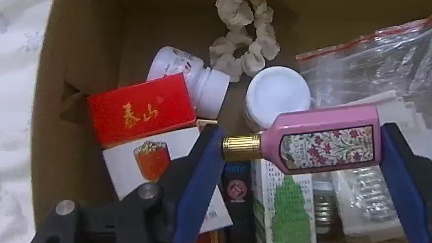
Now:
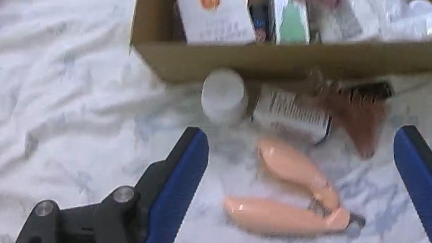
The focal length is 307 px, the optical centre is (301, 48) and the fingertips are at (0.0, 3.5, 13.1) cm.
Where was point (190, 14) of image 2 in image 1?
[126, 187]
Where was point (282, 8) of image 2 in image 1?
[275, 190]
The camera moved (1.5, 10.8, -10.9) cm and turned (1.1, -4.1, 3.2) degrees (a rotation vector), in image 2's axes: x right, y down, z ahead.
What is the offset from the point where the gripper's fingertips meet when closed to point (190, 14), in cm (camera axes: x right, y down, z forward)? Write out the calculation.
Same point in image 1: (126, 187)
Lens distortion: too large to triangulate
Depth by eye ≈ 24.3 cm
Right of the camera ≈ -9.3 cm
Down from the camera ≈ -2.9 cm
Offset = (right, down, depth) - fingertips = (-9.3, -2.9, 24.3) - (0.0, 3.5, 13.1) = (-9.3, -6.4, 11.2) cm
Would closing now pinch that exact spot? no
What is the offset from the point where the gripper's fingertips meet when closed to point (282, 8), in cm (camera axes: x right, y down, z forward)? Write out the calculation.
Same point in image 1: (275, 190)
Lens distortion: large, but it mostly cancels out here
With the camera's turn undone = (275, 190) rotated by (-1.1, 4.1, -3.2) degrees = (305, 197)
Disparity in y = 197 - 8 = 189 px
Pixels from centre = 197 - 48 = 149 px
Depth = (focal length · move down - pixels from centre · move ahead) / disparity = (307 · 10.8 - 149 · (-10.9)) / 189 = (3315.6 - (-1624.1)) / 189 = 4939.7 / 189 = 26.1 cm
Right of the camera = (x - centre x) · depth / focal length = (282 - 301) · 26.1 / 307 = -1.6 cm
Down from the camera = (y - centre y) · depth / focal length = (8 - 48) · 26.1 / 307 = -3.4 cm
Offset = (right, down, depth) - fingertips = (-1.6, -3.4, 26.1) - (0.0, 3.5, 13.1) = (-1.6, -6.9, 13.0) cm
Would closing now pinch that exact spot? no
